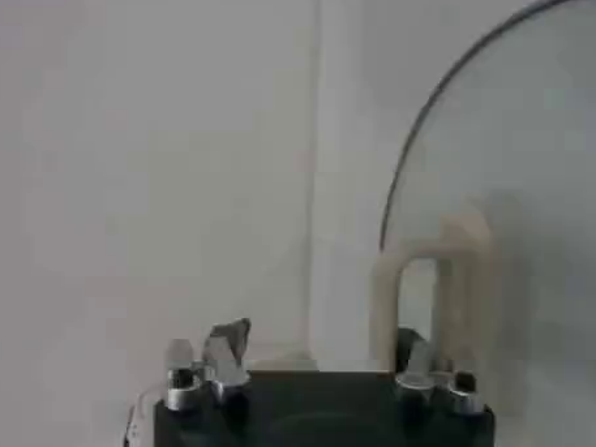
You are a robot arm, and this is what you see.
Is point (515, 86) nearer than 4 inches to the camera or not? No
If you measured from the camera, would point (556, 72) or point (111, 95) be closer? That's point (556, 72).
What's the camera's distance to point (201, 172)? That's 21.1 inches.
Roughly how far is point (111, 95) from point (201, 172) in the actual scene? My estimate is 5.4 inches.
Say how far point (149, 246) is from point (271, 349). Straight line: 8.5 inches.
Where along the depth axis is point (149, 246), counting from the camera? Roughly 21.1 inches.
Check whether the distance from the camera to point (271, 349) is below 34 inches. Yes
